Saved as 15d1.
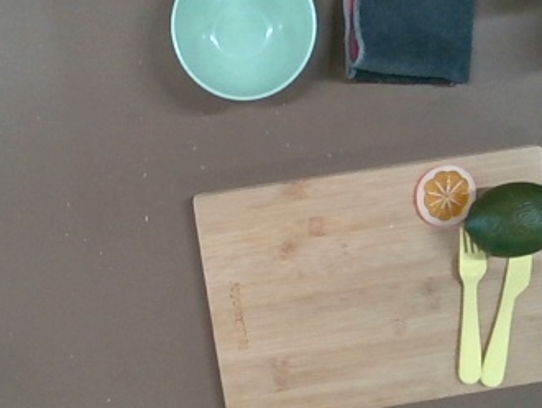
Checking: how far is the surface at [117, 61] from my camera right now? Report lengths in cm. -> 56.9 centimetres.
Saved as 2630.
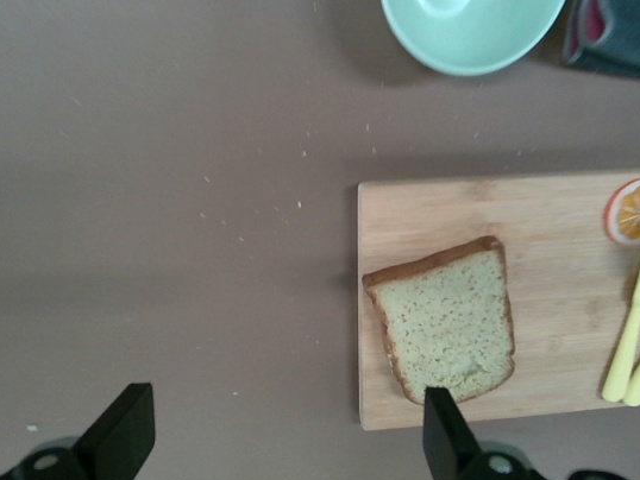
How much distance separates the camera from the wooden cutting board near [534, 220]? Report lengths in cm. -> 37.3 centimetres.
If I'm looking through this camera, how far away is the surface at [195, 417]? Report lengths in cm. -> 43.5 centimetres.
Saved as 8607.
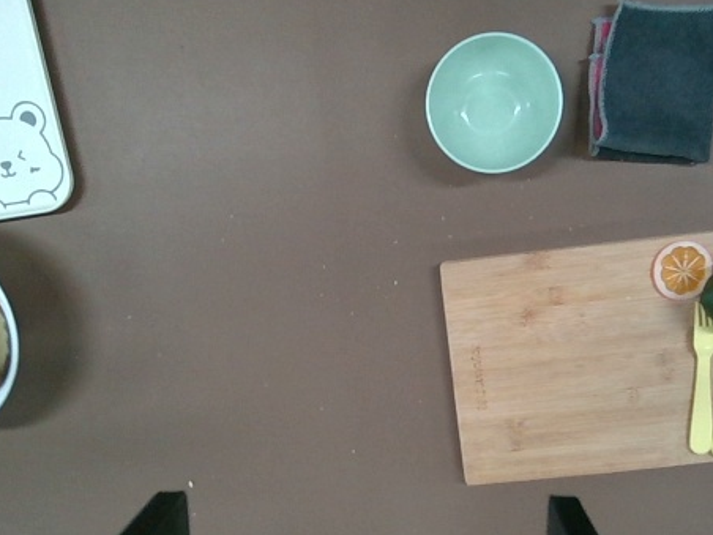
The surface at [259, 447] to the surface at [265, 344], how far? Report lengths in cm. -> 11.6 centimetres.
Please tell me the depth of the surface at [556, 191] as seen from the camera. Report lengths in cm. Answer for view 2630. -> 36.6 centimetres.
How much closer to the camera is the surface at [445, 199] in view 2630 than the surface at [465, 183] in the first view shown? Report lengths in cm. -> 24.1 centimetres.
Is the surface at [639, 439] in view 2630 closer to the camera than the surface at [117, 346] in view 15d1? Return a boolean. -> True
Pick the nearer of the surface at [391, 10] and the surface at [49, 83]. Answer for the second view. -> The surface at [391, 10].
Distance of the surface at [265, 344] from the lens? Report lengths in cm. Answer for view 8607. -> 65.2 centimetres.
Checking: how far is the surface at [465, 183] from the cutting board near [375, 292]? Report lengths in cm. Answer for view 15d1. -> 13.1 centimetres.
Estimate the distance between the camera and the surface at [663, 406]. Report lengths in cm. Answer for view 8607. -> 58.4 centimetres.
